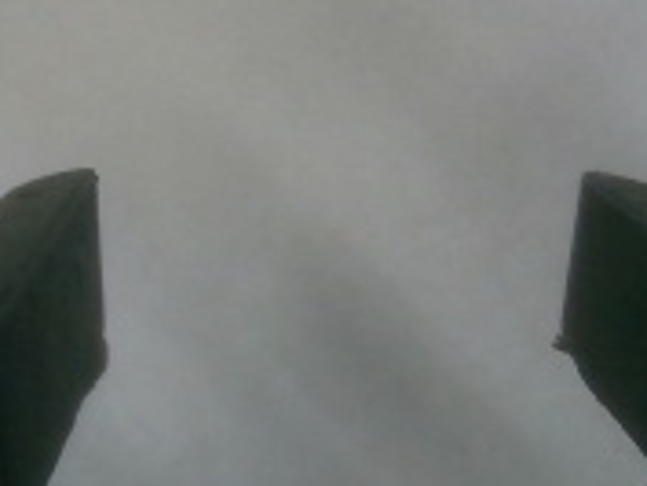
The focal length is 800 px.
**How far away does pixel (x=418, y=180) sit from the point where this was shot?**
about 16.0 centimetres

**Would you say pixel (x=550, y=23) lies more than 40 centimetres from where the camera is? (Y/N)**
N

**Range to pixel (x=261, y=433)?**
about 14.7 centimetres

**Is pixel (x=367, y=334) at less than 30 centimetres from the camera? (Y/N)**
Y

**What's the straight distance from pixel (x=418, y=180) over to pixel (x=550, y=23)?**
about 4.7 centimetres

